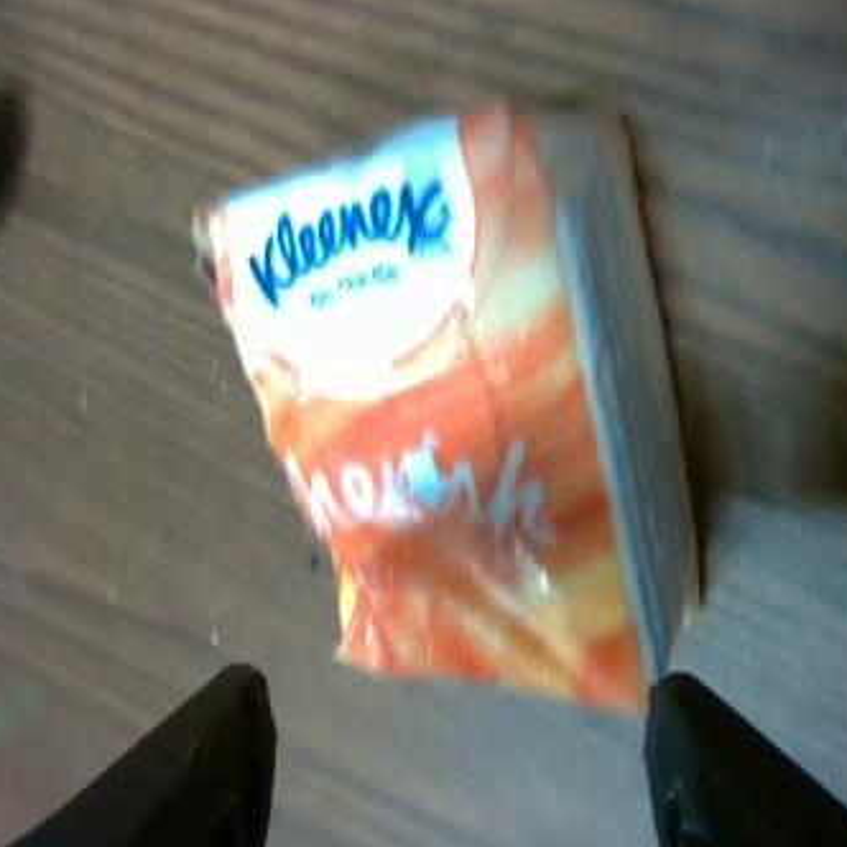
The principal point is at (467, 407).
I need the 3D location of the packet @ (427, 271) in the camera's coordinate frame (x forward, y right, z down). What is it in centimetres?
(9.0, -0.4, -1.5)
